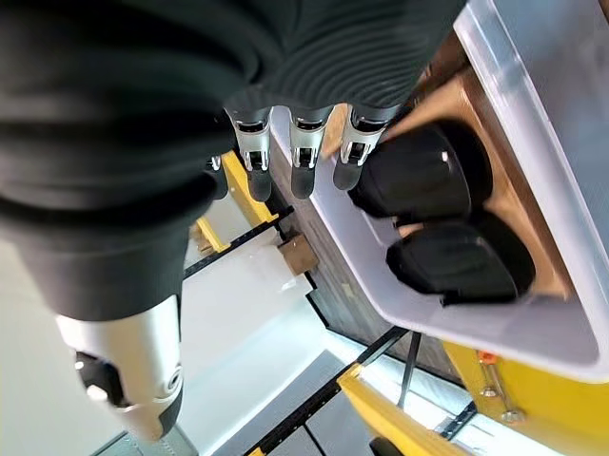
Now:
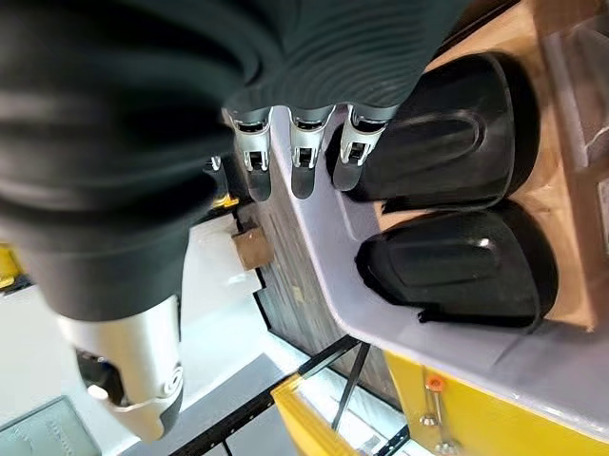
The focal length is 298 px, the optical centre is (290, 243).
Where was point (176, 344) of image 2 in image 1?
on the gripper
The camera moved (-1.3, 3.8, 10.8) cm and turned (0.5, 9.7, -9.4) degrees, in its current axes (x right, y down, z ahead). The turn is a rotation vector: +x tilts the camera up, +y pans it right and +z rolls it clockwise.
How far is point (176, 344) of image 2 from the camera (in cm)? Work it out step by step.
In image 1: it moves with the camera, so can't triangulate
Estimated depth: about 7.6 cm
